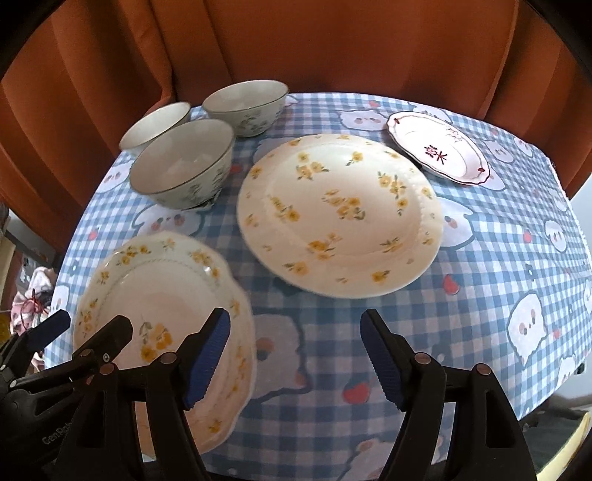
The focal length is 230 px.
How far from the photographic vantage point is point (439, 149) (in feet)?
0.94

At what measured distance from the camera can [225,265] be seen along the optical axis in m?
0.17

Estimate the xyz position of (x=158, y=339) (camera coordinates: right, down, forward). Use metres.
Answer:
(-0.128, 0.081, 0.176)

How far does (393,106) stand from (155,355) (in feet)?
1.81

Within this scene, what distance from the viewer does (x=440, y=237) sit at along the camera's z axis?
0.598ft

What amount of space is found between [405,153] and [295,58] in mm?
277

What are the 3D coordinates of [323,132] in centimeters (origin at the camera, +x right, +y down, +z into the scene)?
(4.4, -18.6, 31.4)

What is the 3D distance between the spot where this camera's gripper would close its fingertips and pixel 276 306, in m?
0.07

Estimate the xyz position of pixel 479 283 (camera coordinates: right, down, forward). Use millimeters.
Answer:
(207, 33, 191)

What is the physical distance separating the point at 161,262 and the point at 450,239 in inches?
12.37

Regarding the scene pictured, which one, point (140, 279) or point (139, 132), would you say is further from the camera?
point (139, 132)

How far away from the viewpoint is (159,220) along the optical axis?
250 millimetres

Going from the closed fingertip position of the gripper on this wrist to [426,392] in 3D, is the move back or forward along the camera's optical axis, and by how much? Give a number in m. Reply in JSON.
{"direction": "back", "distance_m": 0.075}

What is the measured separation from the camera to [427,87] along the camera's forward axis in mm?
331

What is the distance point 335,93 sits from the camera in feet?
1.24

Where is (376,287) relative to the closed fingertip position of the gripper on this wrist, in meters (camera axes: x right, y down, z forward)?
(0.061, -0.011, 0.035)

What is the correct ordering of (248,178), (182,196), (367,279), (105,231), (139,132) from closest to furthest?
(367,279) < (182,196) < (248,178) < (105,231) < (139,132)

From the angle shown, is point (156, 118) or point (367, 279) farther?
point (156, 118)

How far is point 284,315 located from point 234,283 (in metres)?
0.05

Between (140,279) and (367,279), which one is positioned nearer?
(367,279)

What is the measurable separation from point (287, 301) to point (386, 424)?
144 millimetres

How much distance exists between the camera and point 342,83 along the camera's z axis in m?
0.36

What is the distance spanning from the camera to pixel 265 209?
207mm

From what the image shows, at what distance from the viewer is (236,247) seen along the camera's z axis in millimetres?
225

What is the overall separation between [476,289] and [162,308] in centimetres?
32.7

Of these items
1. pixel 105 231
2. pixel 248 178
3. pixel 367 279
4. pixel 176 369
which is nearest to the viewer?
pixel 176 369

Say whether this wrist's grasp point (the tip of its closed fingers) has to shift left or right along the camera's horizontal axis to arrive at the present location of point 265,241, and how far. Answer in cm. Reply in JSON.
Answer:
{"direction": "left", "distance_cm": 2.5}
